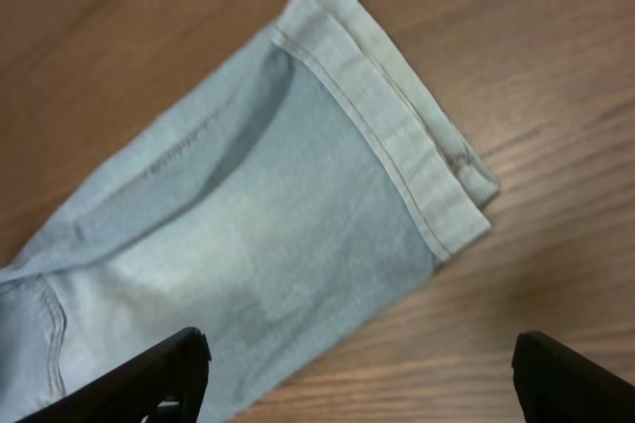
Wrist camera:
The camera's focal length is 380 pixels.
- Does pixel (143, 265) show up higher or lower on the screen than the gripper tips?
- Higher
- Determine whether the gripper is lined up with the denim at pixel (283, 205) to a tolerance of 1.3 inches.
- No
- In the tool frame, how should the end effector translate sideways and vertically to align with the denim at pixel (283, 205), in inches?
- 2.3 inches to the left and 1.7 inches down
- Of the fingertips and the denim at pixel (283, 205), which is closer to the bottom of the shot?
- The fingertips
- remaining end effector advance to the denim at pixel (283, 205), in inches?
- Approx. 7.4 inches
